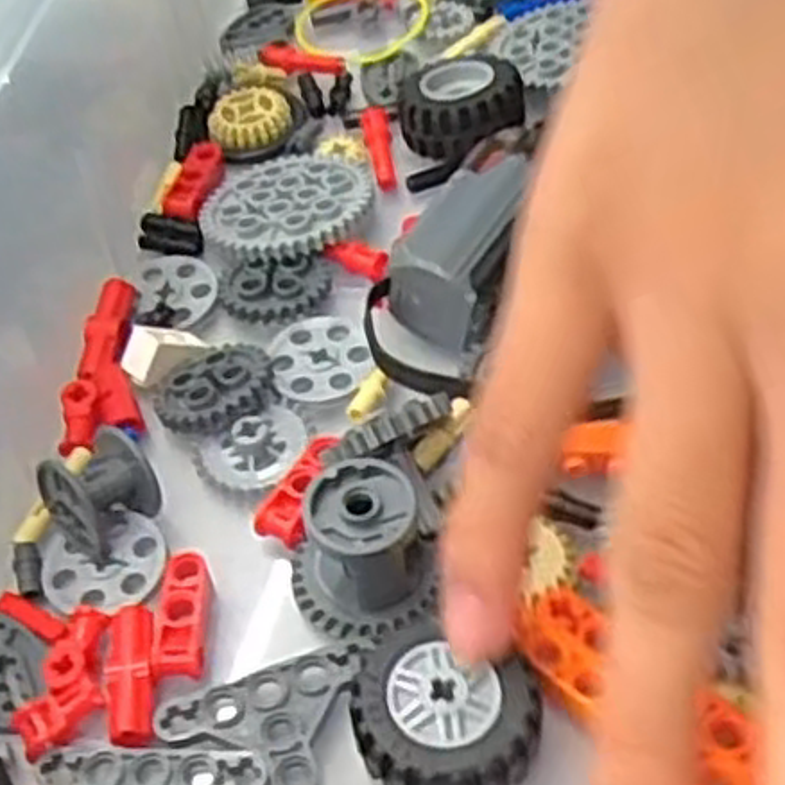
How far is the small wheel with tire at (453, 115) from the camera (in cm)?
29.1
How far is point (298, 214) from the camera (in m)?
0.279
